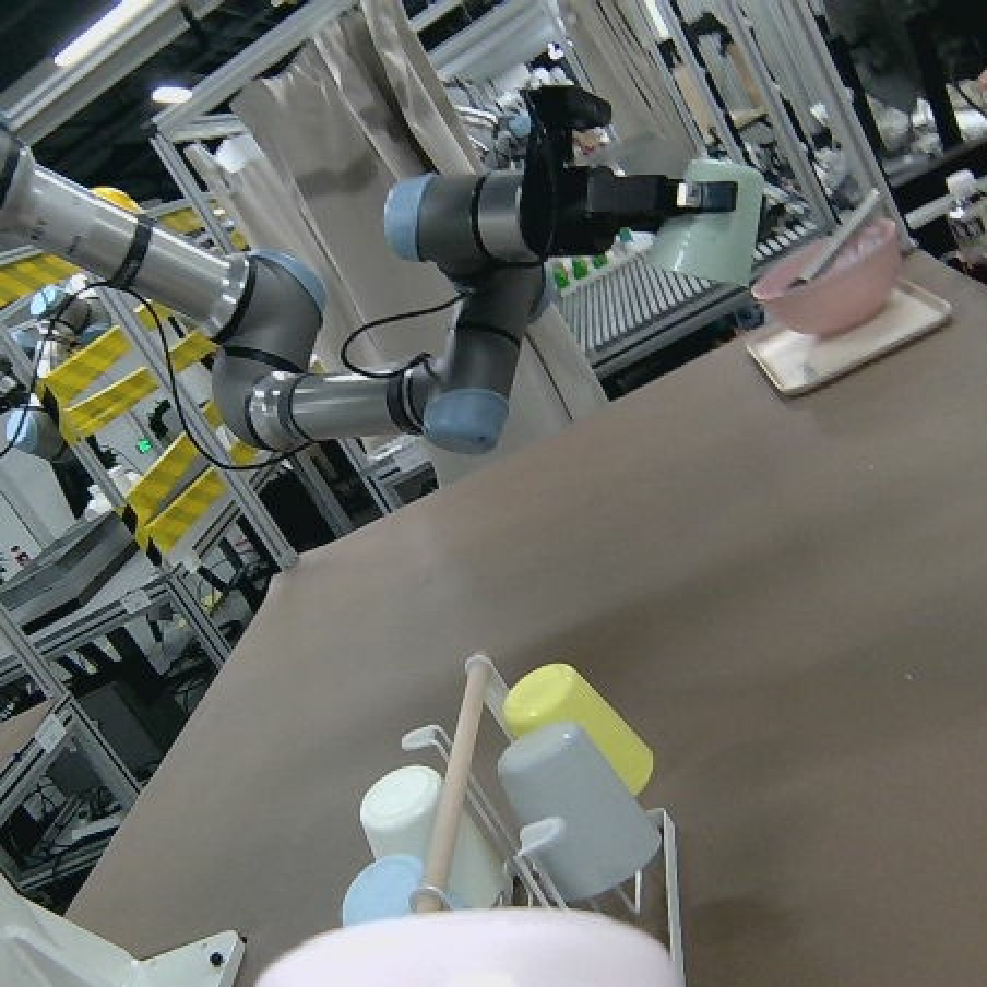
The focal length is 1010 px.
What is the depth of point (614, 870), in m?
0.568
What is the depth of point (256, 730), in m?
1.302
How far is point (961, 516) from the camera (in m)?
0.854
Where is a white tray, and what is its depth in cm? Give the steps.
Pixel: (800, 361)
Edges: (761, 367), (948, 305)
Size in the image = √((948 - 761)² + (367 - 305)²) = 197 px
Physical size ≈ 24.9 cm
Depth = focal length × physical size / size in the image = 1010 × 24.9 / 197 = 127.7 cm
